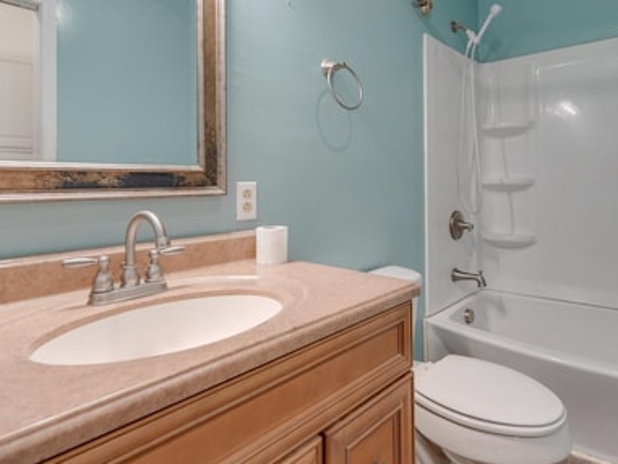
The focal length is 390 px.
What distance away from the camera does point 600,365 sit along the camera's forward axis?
137 cm

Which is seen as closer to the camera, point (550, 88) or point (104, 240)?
point (104, 240)

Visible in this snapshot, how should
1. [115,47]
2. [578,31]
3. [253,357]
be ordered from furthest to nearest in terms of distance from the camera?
1. [578,31]
2. [115,47]
3. [253,357]

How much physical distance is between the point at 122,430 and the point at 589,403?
1624 mm

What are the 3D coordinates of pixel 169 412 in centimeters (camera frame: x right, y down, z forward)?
(-15, 20, 51)

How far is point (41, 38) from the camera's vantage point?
0.87m

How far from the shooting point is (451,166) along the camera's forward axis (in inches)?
78.3

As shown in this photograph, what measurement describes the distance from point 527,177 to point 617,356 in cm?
98

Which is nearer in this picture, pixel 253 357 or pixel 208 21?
pixel 253 357

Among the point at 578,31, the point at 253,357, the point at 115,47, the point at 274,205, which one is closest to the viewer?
the point at 253,357

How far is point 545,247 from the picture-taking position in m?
2.04

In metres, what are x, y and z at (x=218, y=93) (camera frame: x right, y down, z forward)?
(-0.23, -0.38, 1.07)

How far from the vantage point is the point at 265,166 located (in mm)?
1215

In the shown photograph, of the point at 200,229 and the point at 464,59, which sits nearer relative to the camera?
the point at 200,229

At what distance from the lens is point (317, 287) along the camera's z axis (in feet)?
2.86

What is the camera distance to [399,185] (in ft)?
5.55

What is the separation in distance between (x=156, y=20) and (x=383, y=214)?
1.04 m

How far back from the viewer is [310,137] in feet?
4.32

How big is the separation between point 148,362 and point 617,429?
1.67 metres

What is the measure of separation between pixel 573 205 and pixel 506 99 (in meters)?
0.71

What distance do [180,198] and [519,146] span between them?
1.89 metres

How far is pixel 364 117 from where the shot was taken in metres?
1.50

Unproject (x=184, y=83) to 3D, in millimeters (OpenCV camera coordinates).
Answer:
(-313, -396, 1045)
